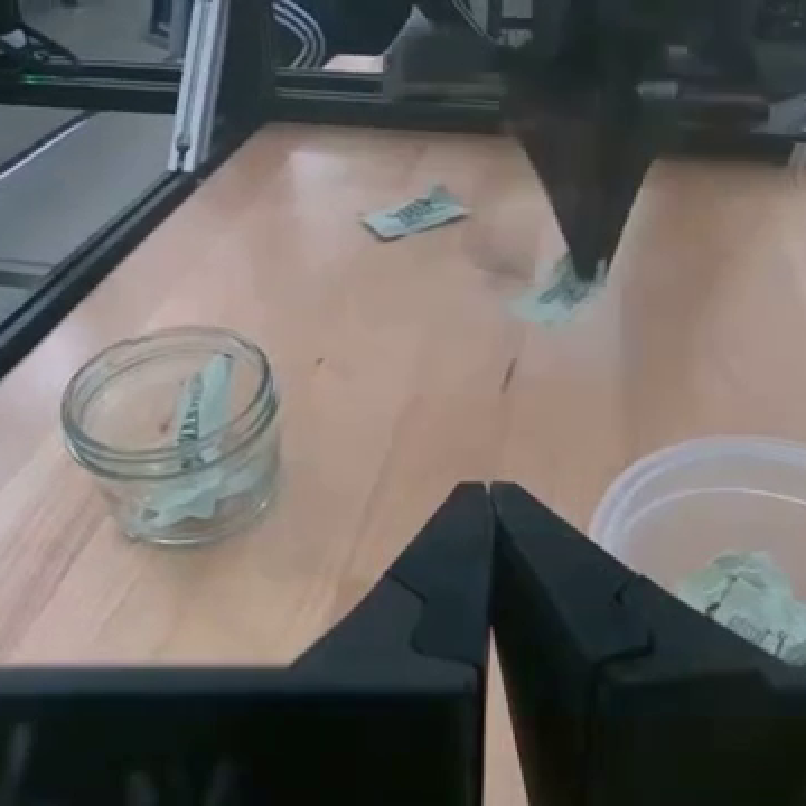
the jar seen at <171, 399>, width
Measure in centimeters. 6.4 cm
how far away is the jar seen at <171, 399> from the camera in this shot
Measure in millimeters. 272 mm
